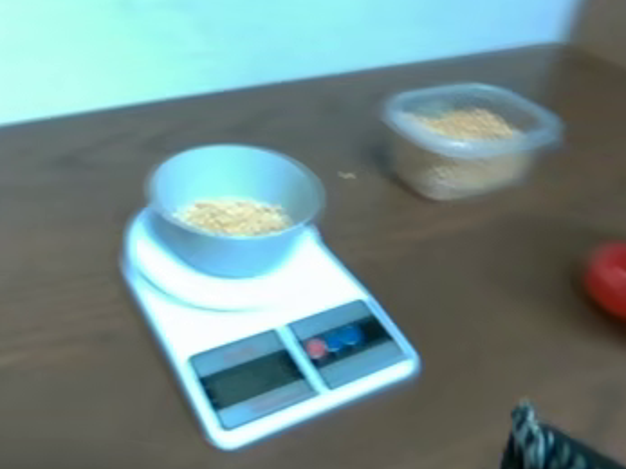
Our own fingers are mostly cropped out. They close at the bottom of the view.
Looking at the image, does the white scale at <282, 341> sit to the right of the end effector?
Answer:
yes
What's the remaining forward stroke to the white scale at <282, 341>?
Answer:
24.7 cm
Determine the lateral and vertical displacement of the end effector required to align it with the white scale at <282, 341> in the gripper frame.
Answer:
3.5 cm to the right / 15.5 cm down
